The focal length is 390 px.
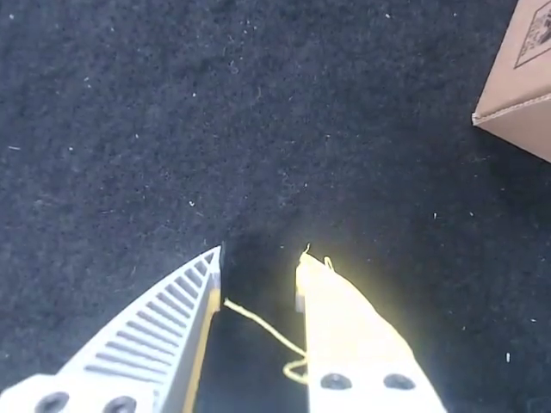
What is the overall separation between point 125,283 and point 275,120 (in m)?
0.08

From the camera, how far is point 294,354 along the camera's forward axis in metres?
0.14

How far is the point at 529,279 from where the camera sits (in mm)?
144

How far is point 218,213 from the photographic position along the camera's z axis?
5.36 inches

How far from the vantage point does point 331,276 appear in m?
0.11

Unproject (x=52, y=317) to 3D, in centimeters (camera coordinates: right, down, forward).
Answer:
(-7.0, 3.8, 13.0)

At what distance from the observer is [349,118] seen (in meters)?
0.14

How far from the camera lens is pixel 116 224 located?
0.13 metres

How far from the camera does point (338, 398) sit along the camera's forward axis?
71mm

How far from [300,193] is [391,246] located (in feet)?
0.12

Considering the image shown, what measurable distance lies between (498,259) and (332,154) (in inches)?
2.84

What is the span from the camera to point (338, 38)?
5.66 inches

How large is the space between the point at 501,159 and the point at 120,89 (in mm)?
141

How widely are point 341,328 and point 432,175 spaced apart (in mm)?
80

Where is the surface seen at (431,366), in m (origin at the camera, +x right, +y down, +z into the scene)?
(0.059, 0.058, 0.139)

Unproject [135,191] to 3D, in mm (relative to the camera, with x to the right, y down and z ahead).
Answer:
(-44, -3, 134)

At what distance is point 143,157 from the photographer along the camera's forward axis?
0.444 ft

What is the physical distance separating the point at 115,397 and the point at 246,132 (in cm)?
9.4
